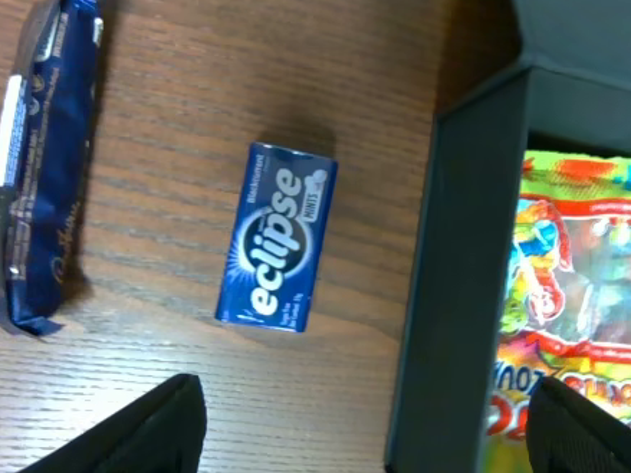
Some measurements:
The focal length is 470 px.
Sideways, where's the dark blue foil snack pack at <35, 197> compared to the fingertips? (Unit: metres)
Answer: 0.122 m left
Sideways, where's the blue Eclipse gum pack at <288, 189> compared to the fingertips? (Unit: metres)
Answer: 0.031 m left
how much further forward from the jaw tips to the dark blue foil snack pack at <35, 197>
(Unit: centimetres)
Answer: 9.1 cm
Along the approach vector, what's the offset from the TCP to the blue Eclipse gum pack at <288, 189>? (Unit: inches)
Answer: 4.5 in
